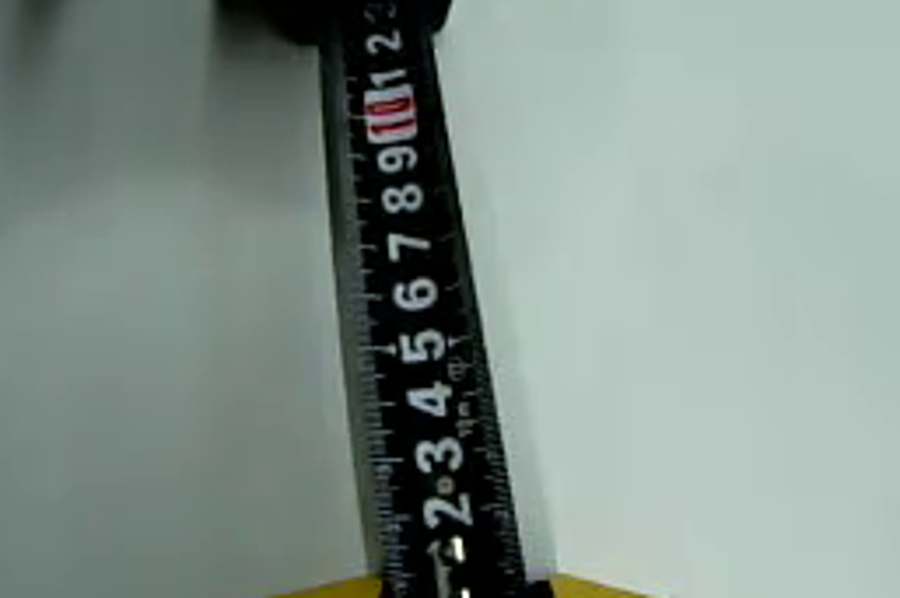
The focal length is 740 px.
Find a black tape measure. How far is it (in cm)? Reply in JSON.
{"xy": [414, 354], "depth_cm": 11.9}
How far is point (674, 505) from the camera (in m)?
0.127
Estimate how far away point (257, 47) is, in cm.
17.6
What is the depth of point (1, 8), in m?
0.188
